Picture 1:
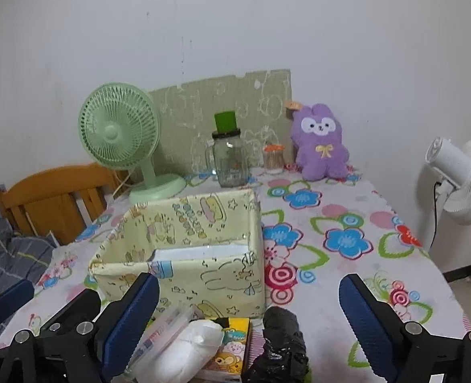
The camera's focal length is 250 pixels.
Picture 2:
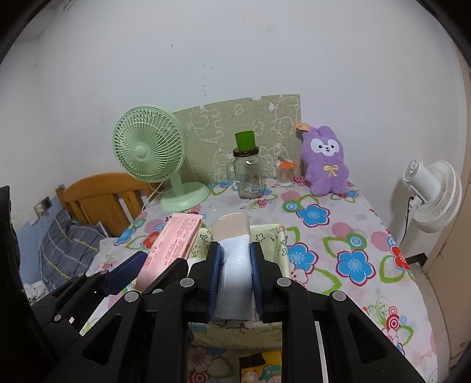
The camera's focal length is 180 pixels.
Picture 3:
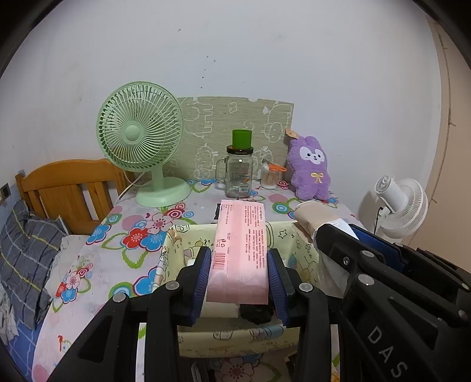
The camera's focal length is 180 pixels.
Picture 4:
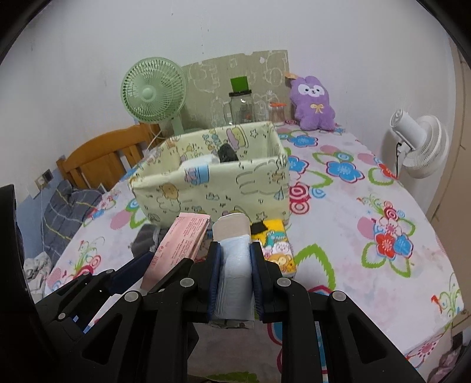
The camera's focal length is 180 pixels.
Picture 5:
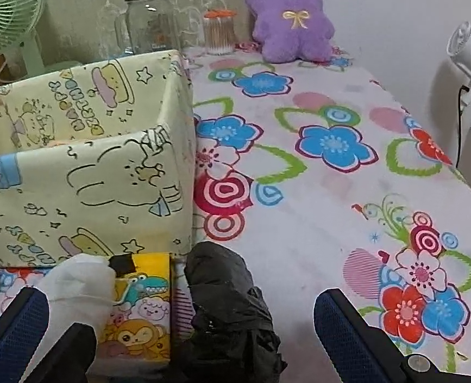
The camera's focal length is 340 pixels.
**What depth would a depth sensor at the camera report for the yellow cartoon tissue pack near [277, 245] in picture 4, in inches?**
roughly 7.2 inches

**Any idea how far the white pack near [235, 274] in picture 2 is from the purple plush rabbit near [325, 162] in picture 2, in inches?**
roughly 18.2 inches

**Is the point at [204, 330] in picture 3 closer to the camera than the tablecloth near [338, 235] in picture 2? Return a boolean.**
true

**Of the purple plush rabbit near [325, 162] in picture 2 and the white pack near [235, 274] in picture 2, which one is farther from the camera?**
the purple plush rabbit

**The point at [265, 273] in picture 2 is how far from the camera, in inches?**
roughly 3.4 inches

